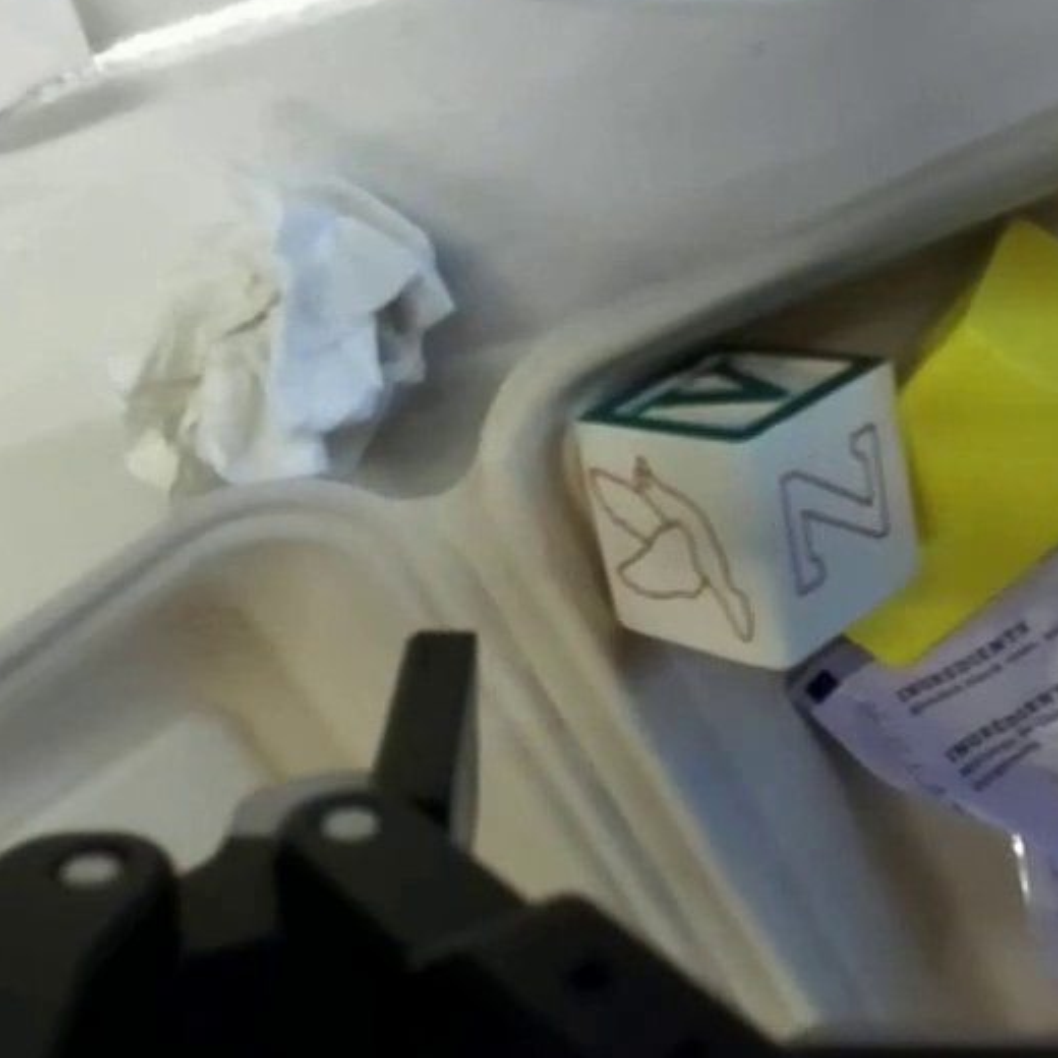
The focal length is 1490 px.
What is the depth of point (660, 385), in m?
0.199
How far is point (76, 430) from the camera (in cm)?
23.4
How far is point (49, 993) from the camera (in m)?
0.096
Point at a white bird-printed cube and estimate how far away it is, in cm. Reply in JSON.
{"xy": [741, 450], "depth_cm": 17.2}
